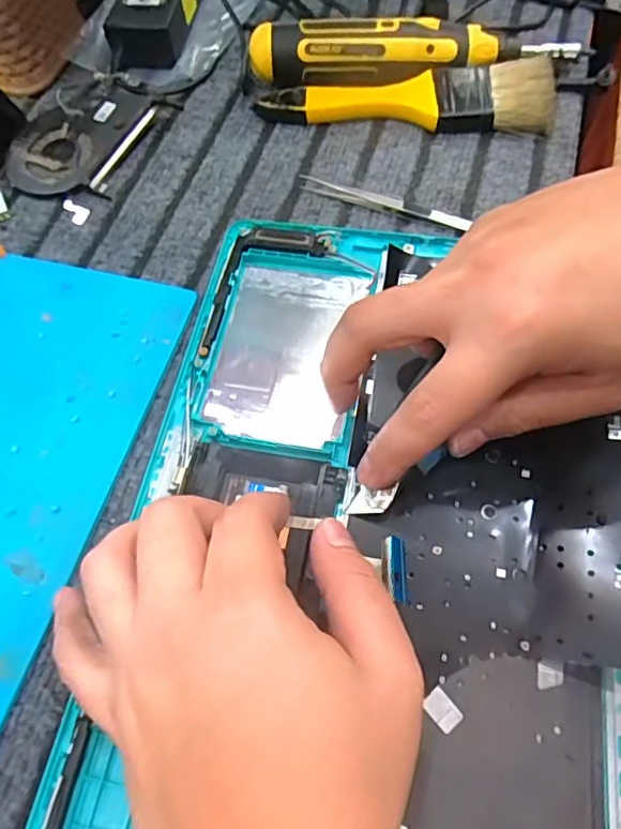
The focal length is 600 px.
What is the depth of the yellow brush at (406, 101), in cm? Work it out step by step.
Edge pixels: (255, 101), (556, 99)
Physical size across the view ≈ 19.6 cm
Size in the image = √((556 - 255)² + (101 - 99)²) = 301 px
Depth = focal length × physical size / size in the image = 600 × 19.6 / 301 = 39.1 cm
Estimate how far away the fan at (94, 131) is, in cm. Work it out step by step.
Edge pixels: (29, 196), (143, 86)
Physical size across the view ≈ 10.5 cm
Size in the image = √((143 - 29)² + (196 - 86)²) = 158 px
Depth = focal length × physical size / size in the image = 600 × 10.5 / 158 = 39.9 cm
